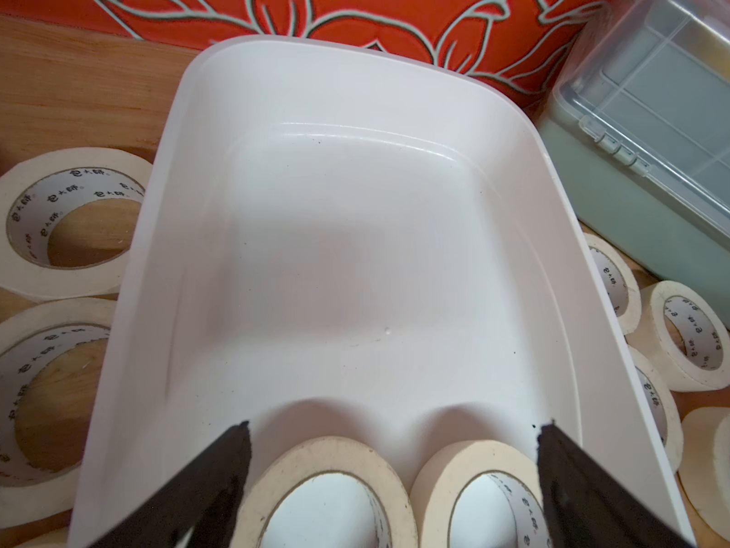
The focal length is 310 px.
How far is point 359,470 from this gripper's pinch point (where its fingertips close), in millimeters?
131

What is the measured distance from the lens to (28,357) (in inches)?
8.37

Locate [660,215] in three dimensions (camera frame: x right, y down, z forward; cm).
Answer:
(31.0, -5.7, 29.5)

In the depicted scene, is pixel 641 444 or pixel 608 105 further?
pixel 608 105

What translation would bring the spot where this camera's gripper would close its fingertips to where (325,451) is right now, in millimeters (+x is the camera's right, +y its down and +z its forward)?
(-32, 61, 110)

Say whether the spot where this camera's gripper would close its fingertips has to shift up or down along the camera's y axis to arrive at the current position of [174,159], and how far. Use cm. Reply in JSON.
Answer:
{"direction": "up", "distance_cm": 11.7}

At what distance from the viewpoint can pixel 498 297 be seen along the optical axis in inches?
12.55

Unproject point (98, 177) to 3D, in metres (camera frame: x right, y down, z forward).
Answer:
(-0.208, -0.071, 0.257)

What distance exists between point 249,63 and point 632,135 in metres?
0.37

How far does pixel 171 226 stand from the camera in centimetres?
20.3

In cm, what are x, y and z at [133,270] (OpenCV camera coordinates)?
(-12.2, -0.2, 17.3)

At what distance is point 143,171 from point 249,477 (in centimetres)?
23.2

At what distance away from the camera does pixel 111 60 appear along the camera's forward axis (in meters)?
0.33

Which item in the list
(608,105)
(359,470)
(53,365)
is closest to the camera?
(359,470)

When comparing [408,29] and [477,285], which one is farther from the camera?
[408,29]

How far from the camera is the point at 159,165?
0.653 feet

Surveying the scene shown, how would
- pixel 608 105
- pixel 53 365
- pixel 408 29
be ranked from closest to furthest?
pixel 53 365
pixel 608 105
pixel 408 29

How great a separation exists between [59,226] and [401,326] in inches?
11.38

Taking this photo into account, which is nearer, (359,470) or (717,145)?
(359,470)

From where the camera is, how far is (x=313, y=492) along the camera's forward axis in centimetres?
22.7

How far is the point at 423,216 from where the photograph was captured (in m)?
0.34

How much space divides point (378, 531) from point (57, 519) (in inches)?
7.58

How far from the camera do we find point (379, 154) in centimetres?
35.2

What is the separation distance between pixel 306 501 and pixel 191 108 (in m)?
0.28

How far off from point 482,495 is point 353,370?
0.14 metres

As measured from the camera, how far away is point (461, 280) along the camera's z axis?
31.7cm

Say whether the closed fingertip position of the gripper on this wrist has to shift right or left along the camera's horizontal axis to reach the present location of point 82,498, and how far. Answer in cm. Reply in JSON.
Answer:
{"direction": "left", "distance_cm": 12.2}
